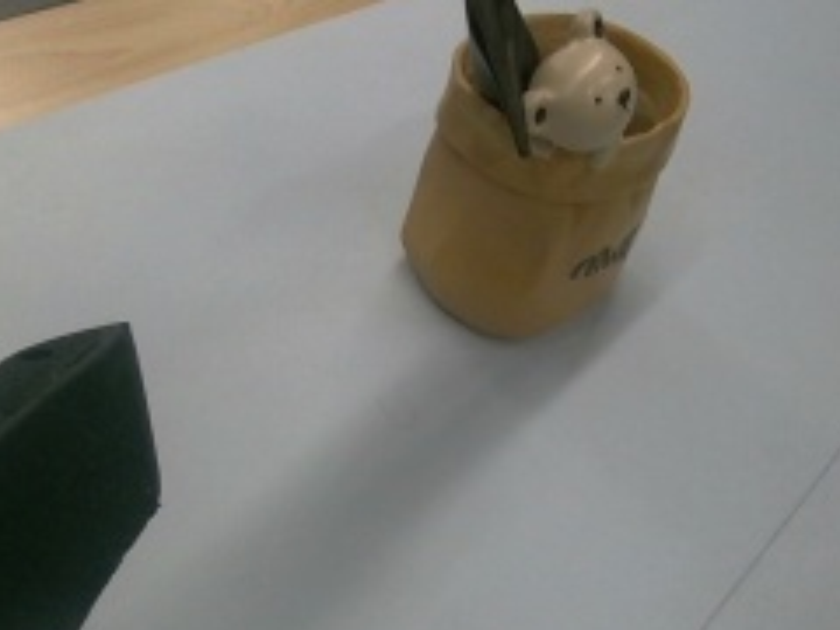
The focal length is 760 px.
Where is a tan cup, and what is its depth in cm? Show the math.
Pixel: (523, 222)
Endpoints: (431, 144), (646, 208)
Size in pixels = √((646 - 431)² + (208 - 144)²) = 224 px
True size ≈ 7.0 cm
Depth = focal length · true size / size in pixels = 760 · 7.0 / 224 = 23.8 cm
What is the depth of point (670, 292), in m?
0.296
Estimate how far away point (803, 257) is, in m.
0.323
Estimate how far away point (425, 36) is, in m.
0.369
